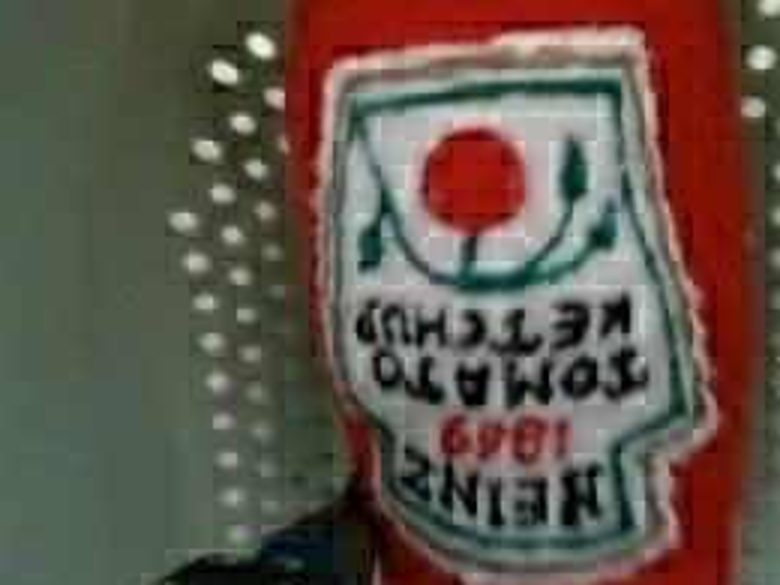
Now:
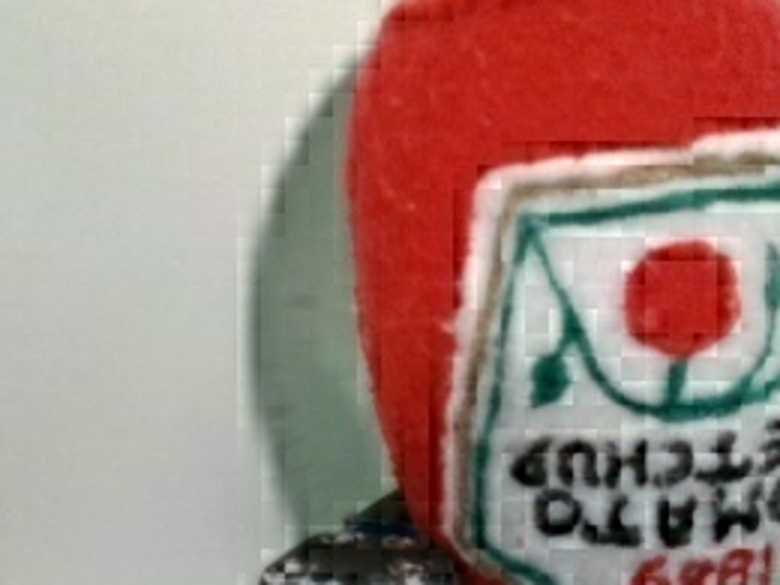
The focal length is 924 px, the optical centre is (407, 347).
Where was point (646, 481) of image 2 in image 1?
moved
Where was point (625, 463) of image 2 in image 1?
moved
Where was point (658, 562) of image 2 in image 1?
moved
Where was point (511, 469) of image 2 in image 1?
moved
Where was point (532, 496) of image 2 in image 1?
moved
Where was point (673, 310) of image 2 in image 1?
moved
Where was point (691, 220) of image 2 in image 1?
moved
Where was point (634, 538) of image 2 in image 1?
moved
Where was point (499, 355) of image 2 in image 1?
moved
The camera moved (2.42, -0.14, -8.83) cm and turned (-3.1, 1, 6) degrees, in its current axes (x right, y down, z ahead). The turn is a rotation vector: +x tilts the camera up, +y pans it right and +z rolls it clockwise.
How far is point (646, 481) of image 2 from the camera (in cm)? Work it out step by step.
Match in image 1: it moved, so can't triangulate
Depth ≈ 12.2 cm
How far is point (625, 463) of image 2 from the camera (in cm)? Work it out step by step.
Match in image 1: it moved, so can't triangulate
Depth ≈ 12.2 cm
